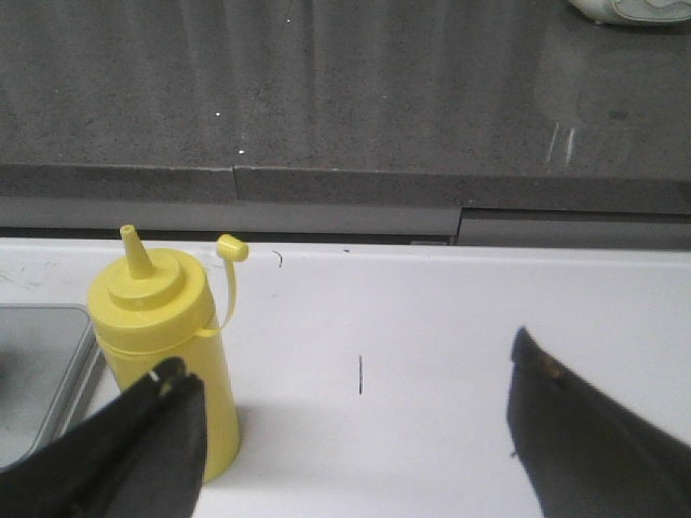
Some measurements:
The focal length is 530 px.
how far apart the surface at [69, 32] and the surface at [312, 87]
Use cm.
~39.2 cm
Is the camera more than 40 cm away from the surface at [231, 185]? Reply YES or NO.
YES
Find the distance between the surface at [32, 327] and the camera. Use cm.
~41.9 cm
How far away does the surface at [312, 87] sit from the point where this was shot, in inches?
~25.2 in
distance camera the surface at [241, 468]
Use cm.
~37.0 cm
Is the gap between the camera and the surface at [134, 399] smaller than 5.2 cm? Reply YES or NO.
NO
